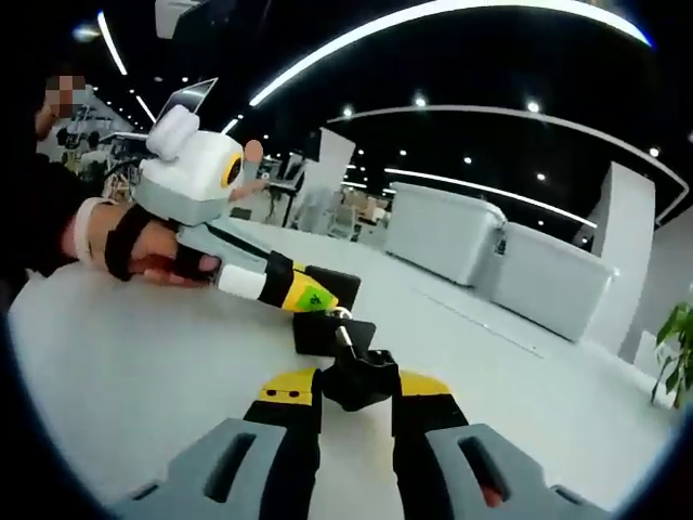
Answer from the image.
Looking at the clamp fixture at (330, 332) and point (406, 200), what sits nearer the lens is the clamp fixture at (330, 332).
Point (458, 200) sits 26.4 inches from the camera.
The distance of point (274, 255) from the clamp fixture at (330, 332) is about 3.2 inches.
